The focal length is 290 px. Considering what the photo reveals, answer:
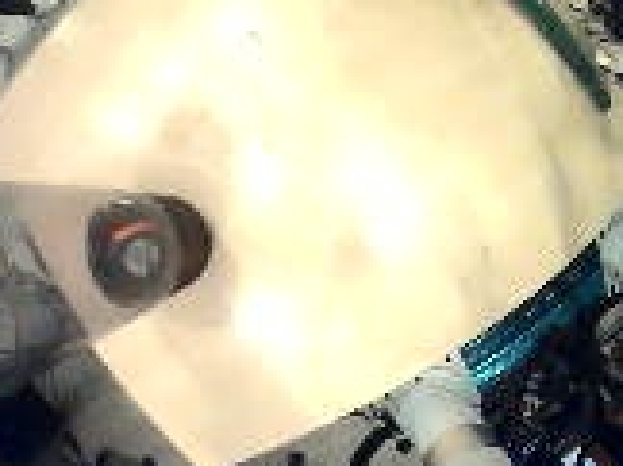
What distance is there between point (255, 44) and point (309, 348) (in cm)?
38.2

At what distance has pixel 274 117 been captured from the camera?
1.079 ft

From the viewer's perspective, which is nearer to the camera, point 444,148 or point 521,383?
point 444,148

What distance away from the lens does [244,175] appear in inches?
13.02

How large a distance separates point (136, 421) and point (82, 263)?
1.54 metres

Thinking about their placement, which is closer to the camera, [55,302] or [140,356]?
[55,302]

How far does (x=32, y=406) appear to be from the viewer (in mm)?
983

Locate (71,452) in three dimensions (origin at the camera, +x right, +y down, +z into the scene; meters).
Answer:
(-1.535, 1.347, 1.077)

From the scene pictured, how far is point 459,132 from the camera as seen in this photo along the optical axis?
0.33 metres

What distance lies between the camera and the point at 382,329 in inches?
13.40

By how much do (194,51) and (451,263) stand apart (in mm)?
409

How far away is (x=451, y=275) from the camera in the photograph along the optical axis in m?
0.34

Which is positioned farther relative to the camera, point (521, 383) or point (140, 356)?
point (521, 383)

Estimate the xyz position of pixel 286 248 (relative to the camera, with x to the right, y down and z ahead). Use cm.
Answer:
(-2.9, 1.7, 33.5)

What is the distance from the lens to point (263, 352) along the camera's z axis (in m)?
0.34

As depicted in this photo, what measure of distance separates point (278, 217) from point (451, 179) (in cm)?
20.9

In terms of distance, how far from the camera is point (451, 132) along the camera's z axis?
0.33m

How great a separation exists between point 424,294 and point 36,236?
368mm

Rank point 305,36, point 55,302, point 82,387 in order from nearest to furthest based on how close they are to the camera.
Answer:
point 55,302
point 305,36
point 82,387

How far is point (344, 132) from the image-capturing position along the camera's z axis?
0.33 m

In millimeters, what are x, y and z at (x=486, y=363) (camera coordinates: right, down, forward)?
(293, 197, 403)

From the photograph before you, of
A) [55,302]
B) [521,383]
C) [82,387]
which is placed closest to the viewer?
[55,302]

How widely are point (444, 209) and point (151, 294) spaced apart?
32.3 centimetres
